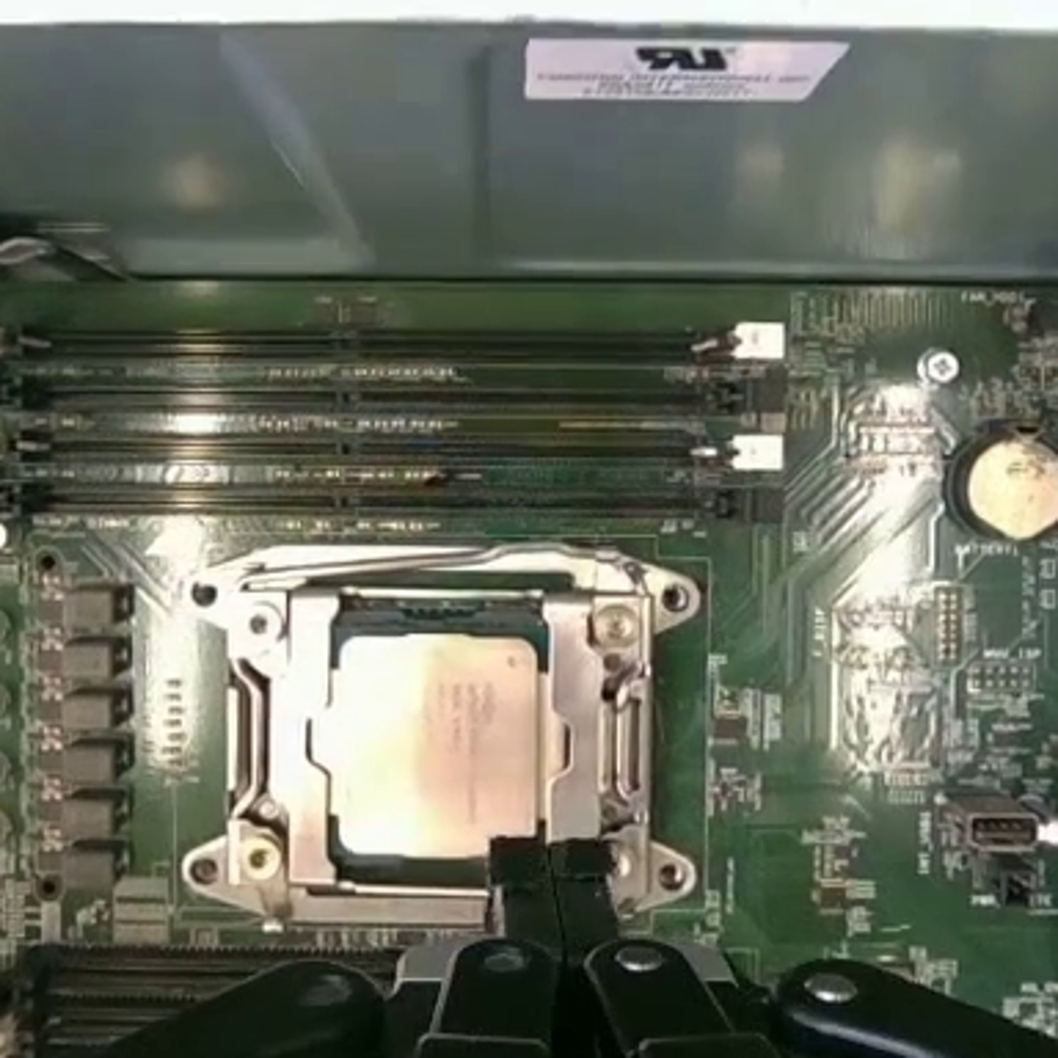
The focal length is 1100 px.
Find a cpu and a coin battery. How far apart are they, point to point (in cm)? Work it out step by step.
Cpu: at (433, 742), depth ≈ 21.1 cm
Coin battery: at (1015, 483), depth ≈ 21.2 cm
Offset across the image ≈ 12.4 cm
Depth offset = 21.2 - 21.1 = 0.1 cm
Total distance = √(offset across the image² + depth offset²) = √(12.4² + 0.1²) = 12.4 cm
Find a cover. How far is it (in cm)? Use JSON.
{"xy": [626, 731], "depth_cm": 21.2}
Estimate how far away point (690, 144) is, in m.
0.135
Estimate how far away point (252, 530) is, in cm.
21.9
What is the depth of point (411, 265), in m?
0.210
